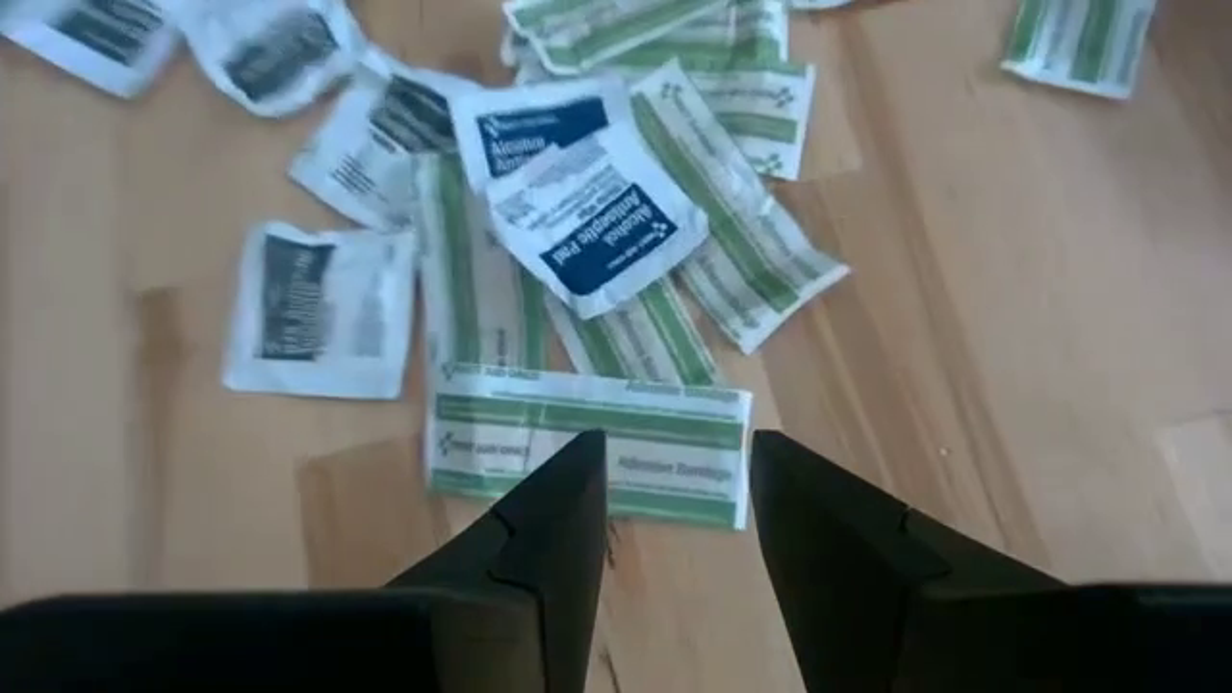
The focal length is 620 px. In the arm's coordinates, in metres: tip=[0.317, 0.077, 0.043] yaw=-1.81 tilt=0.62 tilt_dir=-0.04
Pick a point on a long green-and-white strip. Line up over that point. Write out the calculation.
Long green-and-white strip: pixel (670, 459)
Spot straight below the gripper: (698, 468)
Gap right in the picture ≈ -0.008 m
Gap up in the picture ≈ 0.002 m
Picture right, in the arm's axes = (cos(yaw), sin(yaw)) = (cos(-1.81), sin(-1.81)) = (-0.237, -0.972)
Picture up, in the arm's axes = (-sin(yaw), cos(yaw)) = (0.972, -0.237)
Move = gap right · picture right + gap up · picture up = -0.008 · (-0.237, -0.972) + 0.002 · (0.972, -0.237) = (0.004, 0.007) m
Goal = tip + move = (0.317, 0.077) + (0.004, 0.007) = (0.321, 0.084) m
Length of the move = √(0.004² + 0.007²) = 0.008 m
Lined up already (within 0.02 m)? 0.008 < 0.02, so yes
